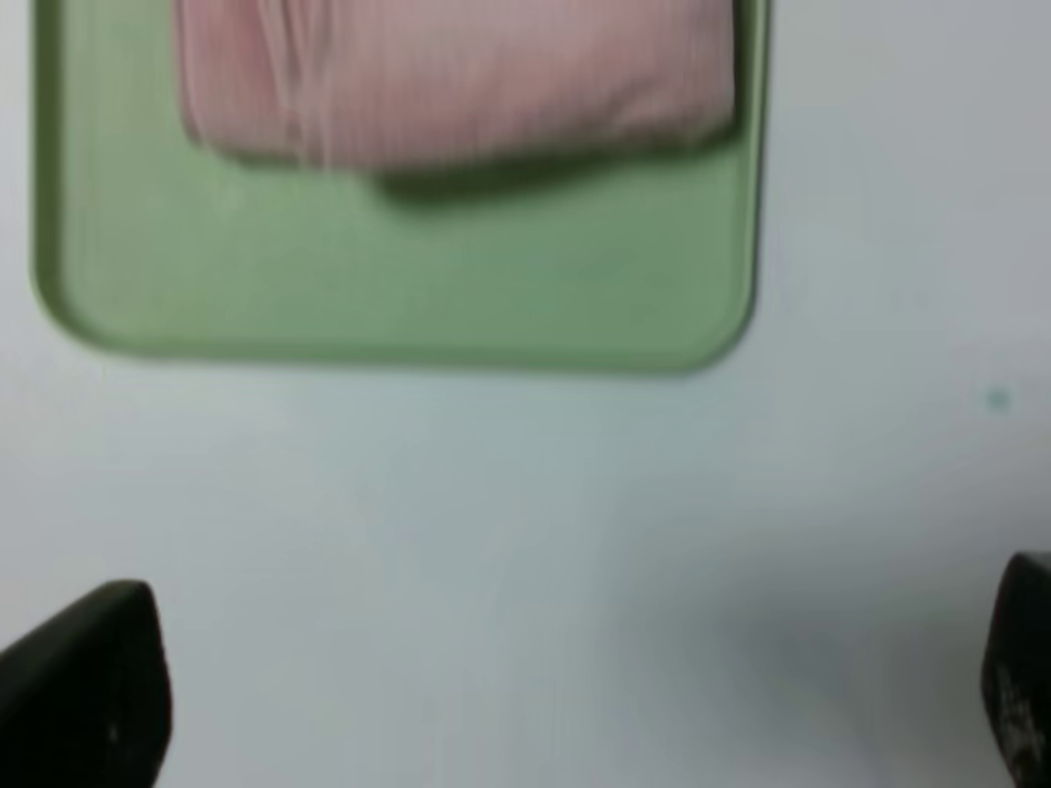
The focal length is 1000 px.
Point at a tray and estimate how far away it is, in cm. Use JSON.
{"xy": [394, 289], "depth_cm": 38.4}
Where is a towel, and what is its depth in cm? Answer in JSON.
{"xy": [460, 73], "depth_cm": 31.4}
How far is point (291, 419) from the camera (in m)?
0.390
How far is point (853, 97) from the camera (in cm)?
37.5
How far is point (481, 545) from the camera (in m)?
0.390
